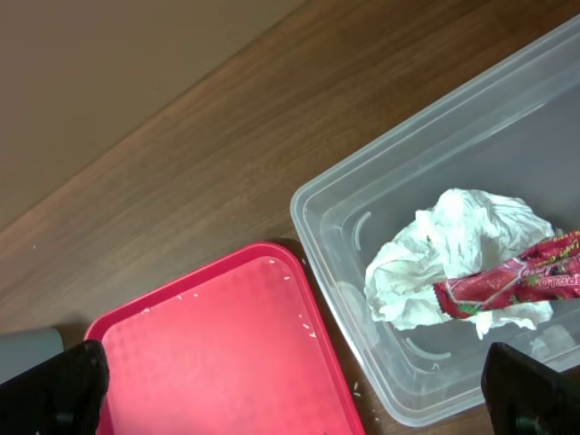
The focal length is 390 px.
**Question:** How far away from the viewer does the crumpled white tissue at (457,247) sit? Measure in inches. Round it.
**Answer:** 12

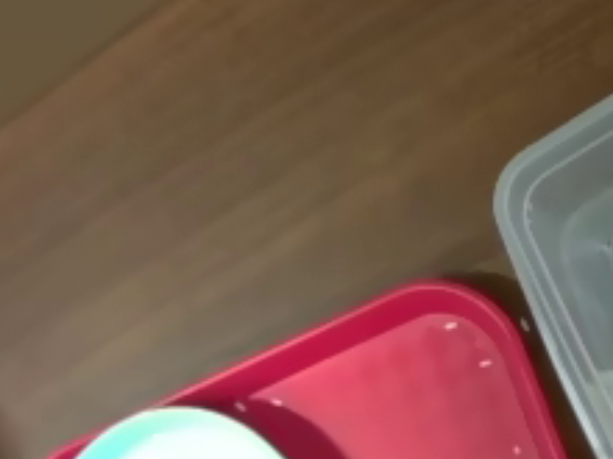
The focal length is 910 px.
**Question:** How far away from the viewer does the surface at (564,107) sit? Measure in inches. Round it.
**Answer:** 16

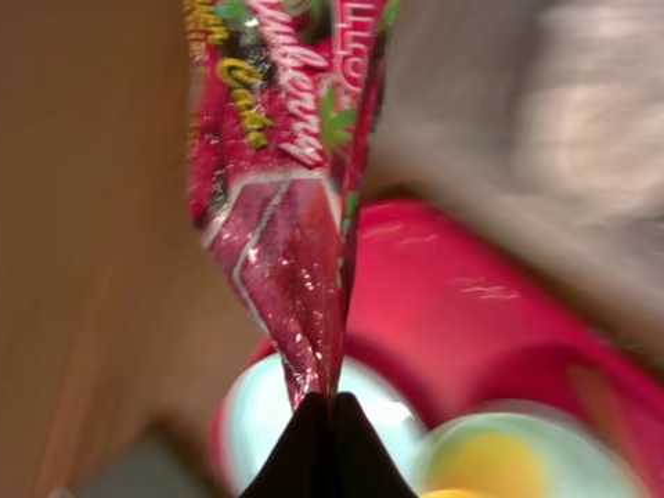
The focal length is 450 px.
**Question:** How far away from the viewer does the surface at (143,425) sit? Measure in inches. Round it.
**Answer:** 19

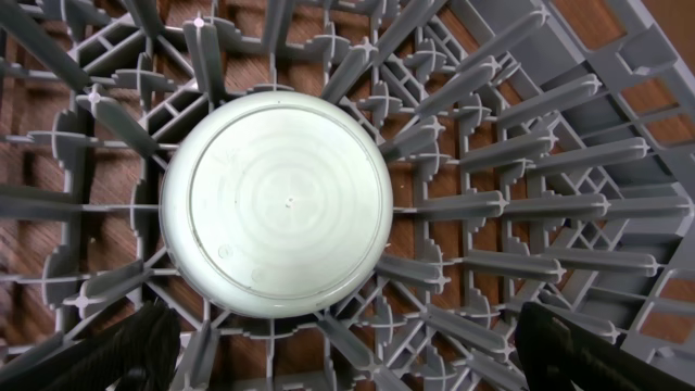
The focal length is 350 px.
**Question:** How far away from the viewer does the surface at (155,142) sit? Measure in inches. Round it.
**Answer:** 8

